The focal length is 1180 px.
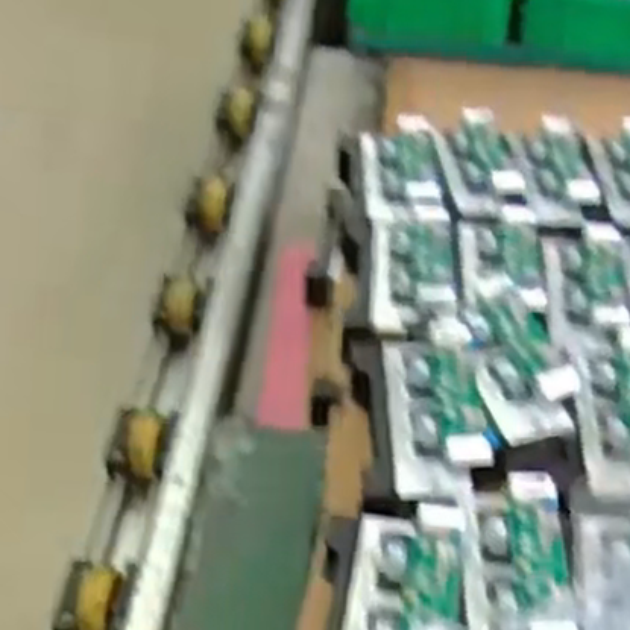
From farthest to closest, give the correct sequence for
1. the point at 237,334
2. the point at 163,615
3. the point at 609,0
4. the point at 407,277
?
the point at 609,0 > the point at 237,334 > the point at 407,277 > the point at 163,615

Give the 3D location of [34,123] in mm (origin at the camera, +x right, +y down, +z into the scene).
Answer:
(-286, -195, 1250)

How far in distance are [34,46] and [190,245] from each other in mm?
384

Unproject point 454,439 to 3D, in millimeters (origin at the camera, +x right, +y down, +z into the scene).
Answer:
(81, 72, 679)

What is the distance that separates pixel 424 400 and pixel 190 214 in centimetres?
42.4

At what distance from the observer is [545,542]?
2.058ft

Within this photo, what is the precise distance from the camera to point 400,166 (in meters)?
0.939

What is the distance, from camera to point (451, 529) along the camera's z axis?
62.8 cm

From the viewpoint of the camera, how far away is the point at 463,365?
28.52 inches

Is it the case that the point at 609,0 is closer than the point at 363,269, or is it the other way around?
the point at 363,269

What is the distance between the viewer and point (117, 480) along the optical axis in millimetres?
852

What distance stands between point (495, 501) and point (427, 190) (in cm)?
31.7

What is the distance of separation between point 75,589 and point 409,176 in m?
0.395

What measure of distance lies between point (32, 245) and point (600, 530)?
70.1 cm

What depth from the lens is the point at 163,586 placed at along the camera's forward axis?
0.728 metres

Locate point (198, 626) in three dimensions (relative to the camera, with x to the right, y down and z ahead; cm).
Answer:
(-7.0, 18.7, 71.1)

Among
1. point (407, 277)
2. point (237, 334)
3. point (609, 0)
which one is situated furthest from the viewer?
point (609, 0)

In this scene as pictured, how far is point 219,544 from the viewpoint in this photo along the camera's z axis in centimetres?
75.1

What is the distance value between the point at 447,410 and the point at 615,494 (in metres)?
0.109

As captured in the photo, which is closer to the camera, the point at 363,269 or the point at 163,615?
the point at 163,615

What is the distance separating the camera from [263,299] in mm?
1015

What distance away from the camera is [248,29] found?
128.3 cm

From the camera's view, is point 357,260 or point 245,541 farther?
point 357,260
